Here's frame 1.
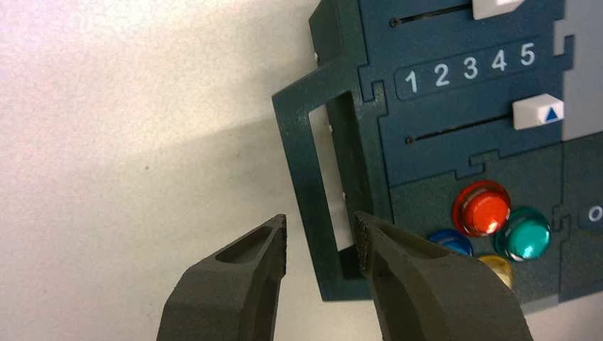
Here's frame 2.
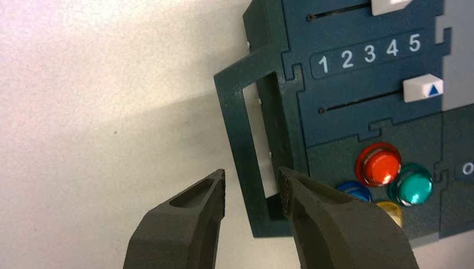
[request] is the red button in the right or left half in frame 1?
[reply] Right
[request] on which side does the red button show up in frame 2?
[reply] Right
